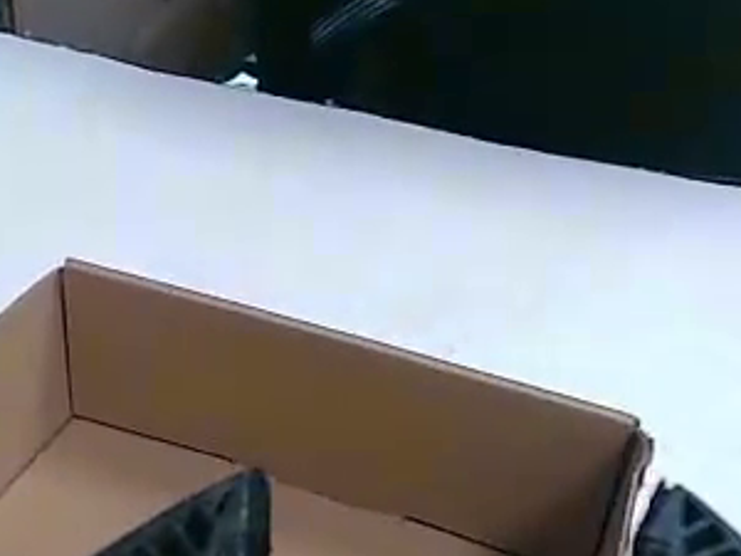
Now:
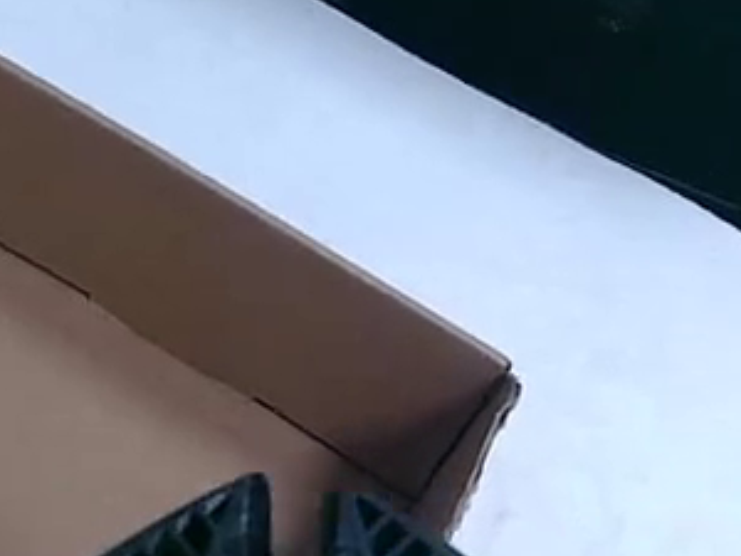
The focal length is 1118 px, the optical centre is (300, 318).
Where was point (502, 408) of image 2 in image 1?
[638, 468]
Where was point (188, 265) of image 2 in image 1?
[308, 408]
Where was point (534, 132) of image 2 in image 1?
[635, 182]
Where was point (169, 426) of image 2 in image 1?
out of view
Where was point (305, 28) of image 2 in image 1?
[385, 151]
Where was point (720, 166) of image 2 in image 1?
out of view
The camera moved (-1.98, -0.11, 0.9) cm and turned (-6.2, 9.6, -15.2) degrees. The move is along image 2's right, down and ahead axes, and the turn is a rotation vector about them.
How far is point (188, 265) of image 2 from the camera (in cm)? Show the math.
Match in image 1: (308, 408)
Lens distortion: small
With the camera's turn undone = (308, 408) rotated by (6.2, -9.6, 15.2) degrees = (113, 262)
Disparity in x = 113 - 188 = -75 px
Pixels from centre = 113 - 300 = -187 px
Depth = (focal length * move right - pixels from centre * move ahead) / disparity = (1118 * (-1.98) - (-187) * 0.9) / (-75) = (-2213.64 - (-168.3)) / (-75) = -2045.34 / (-75) = 27.3 cm
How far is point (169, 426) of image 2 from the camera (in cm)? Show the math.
Match in image 1: out of view, so can't triangulate
Estimated depth ~ 27.5 cm
